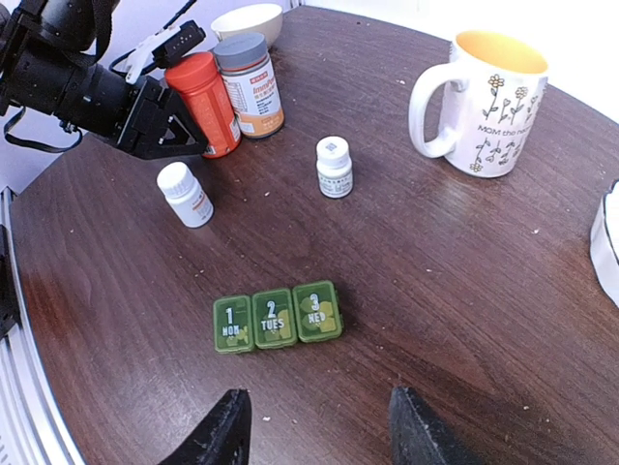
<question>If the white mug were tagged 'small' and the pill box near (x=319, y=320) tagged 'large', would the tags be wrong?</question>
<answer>yes</answer>
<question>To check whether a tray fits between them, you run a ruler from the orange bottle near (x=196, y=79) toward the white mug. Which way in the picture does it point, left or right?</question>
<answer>right</answer>
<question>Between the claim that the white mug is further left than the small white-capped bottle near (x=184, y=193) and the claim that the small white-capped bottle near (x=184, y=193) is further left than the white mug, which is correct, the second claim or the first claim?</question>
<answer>the second claim</answer>
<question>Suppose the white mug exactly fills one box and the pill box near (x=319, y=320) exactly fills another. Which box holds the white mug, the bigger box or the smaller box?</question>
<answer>the bigger box</answer>
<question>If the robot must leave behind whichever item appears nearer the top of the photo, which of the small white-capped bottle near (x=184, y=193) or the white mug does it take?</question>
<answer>the small white-capped bottle</answer>
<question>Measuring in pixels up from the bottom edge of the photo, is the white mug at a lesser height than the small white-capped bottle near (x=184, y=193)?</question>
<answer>no</answer>
